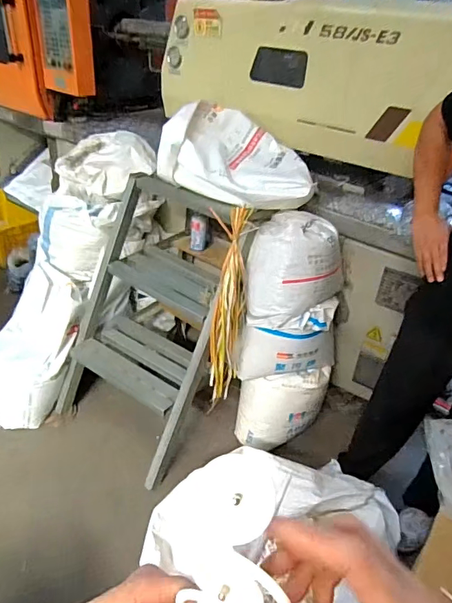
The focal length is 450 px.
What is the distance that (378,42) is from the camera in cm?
134.6

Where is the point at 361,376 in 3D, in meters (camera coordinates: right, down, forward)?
(0.514, 0.286, 1.714)

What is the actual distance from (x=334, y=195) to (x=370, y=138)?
0.865 ft

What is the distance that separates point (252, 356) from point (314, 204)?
1.945ft

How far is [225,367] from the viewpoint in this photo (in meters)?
1.505

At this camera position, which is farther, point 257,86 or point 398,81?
point 257,86

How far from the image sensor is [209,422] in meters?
1.775

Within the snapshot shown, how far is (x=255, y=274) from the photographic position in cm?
142.4

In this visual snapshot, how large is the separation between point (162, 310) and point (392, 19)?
1.367 metres

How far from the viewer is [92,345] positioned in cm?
167.0

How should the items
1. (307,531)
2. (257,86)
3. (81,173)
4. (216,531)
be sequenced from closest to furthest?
(307,531) → (216,531) → (257,86) → (81,173)

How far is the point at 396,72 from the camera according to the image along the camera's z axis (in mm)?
1351

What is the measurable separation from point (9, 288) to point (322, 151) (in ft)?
5.725

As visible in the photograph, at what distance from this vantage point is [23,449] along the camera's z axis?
1608mm

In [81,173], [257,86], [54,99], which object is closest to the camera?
[257,86]

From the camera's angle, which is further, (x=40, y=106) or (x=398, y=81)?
(x=40, y=106)

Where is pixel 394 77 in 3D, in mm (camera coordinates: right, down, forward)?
(509, -676, 1359)

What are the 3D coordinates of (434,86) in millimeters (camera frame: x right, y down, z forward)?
(603, -620, 1302)

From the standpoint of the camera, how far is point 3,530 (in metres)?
1.410

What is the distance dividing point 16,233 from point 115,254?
3.743 feet

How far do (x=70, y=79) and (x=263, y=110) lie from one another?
0.944 metres

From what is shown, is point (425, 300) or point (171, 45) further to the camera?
point (171, 45)

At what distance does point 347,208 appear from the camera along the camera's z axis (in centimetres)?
153.9
